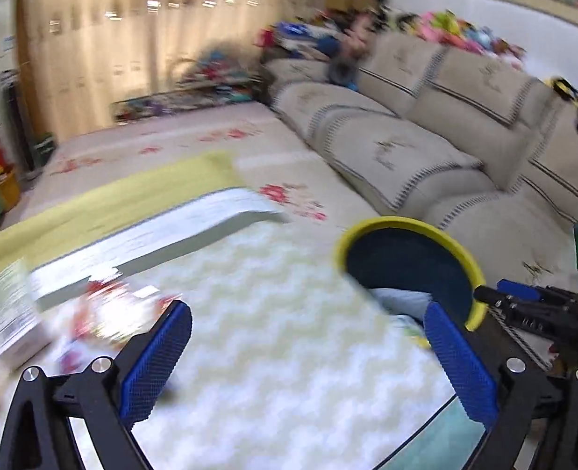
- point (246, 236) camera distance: 324 millimeters
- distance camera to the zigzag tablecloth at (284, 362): 224 millimeters
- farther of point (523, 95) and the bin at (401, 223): point (523, 95)
